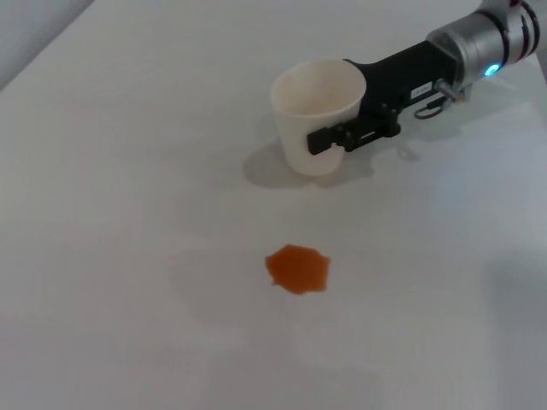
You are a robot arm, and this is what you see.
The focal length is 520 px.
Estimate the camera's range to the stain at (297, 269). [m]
I'd say 0.399 m.
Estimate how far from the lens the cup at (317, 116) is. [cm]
40.7 cm from the camera.
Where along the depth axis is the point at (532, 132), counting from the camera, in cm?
53.1 cm, roughly.
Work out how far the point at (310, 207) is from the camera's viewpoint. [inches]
Around 17.7 in.
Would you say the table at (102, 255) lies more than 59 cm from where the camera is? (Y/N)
N
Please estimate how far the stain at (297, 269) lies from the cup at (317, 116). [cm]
roughly 12.0 cm
